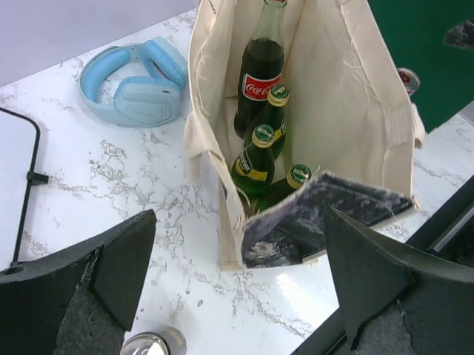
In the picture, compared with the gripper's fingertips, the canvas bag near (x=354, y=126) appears higher.
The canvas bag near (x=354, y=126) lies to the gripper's right.
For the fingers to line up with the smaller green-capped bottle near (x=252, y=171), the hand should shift 2 centimetres right.
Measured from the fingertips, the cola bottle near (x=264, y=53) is 31 centimetres away.
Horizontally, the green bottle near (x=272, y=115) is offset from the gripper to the right.
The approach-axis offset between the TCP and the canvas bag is 17 centimetres.
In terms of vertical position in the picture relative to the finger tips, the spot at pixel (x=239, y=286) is further down.
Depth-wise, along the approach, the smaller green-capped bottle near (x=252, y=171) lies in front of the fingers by 19 centimetres.
